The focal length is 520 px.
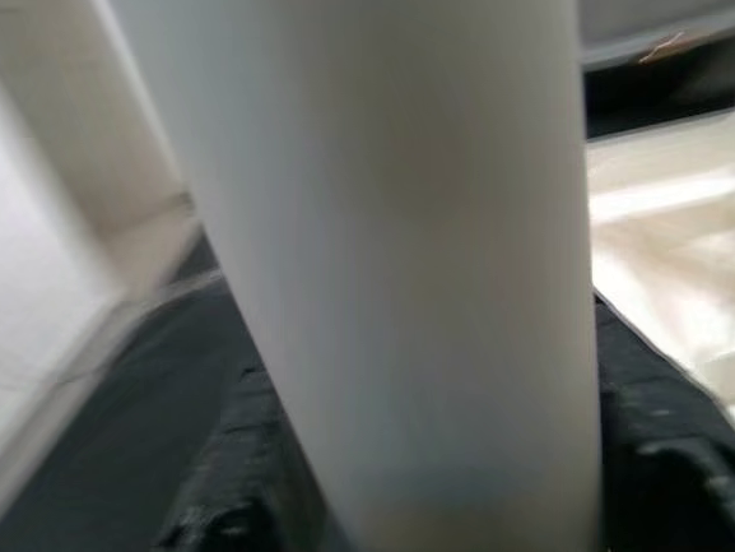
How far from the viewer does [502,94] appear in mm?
46

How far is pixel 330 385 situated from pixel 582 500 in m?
0.033

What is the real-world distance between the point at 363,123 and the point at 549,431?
0.121 feet

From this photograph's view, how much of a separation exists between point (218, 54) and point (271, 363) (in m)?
0.032

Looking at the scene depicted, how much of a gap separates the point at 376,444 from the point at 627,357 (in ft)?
0.113

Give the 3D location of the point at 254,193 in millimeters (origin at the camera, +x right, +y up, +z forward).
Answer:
(-11, 8, 50)

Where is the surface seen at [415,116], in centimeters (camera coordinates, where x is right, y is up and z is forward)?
(0.4, 1.4, 4.5)

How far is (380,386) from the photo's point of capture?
0.169ft

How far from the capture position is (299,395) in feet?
0.182

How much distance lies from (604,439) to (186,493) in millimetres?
49

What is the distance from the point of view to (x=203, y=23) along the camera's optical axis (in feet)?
0.143

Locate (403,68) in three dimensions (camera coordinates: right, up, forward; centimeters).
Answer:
(0.3, 1.8, 4.3)

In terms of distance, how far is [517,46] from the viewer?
4.5 centimetres

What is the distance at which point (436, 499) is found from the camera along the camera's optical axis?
0.181ft

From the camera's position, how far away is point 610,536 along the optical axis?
0.063 meters

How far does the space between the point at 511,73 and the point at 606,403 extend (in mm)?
39

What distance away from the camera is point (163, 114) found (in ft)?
0.170

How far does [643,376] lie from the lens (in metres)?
0.061
